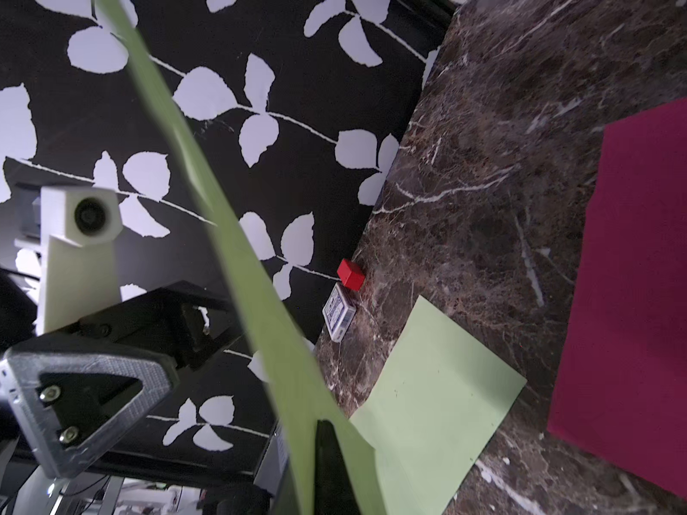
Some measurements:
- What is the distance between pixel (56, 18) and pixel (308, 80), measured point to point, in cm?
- 39.3 cm.
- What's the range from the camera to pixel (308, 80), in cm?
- 52.9 cm.
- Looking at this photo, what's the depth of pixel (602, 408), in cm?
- 18.3 cm.
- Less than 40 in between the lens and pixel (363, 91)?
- Yes.
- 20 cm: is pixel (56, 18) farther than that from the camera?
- Yes.
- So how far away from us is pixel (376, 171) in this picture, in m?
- 0.601 m.
